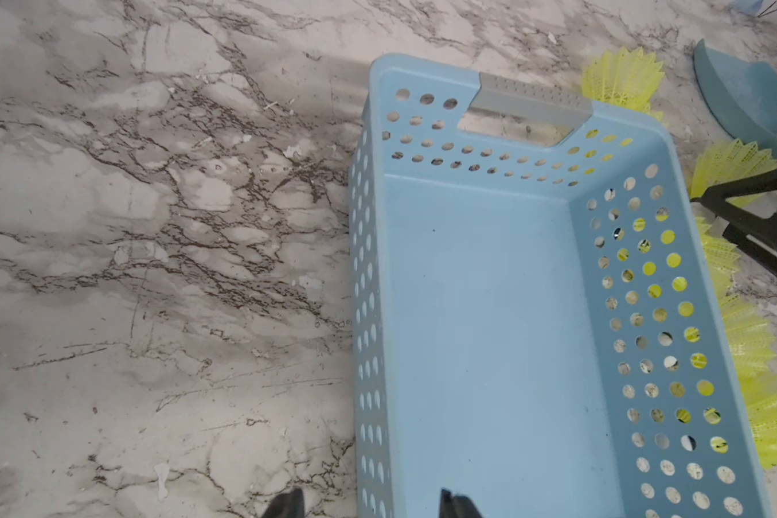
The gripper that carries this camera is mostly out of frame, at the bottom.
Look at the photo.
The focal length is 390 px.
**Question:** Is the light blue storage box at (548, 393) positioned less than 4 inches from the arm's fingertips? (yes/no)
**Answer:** no

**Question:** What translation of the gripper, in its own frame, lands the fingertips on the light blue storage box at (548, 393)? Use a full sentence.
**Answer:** The hand-frame displacement from the fingertips to the light blue storage box at (548, 393) is 12.4 centimeters right, 9.1 centimeters down and 14.5 centimeters forward.

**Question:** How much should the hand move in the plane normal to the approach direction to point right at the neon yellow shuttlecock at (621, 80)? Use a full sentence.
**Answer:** The sideways and vertical offset from the gripper's axis to the neon yellow shuttlecock at (621, 80) is 21.1 centimeters right and 9.0 centimeters up.

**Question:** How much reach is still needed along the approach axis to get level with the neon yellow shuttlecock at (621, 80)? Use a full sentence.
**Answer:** The axial distance from the jaws to the neon yellow shuttlecock at (621, 80) is 30.0 centimeters.

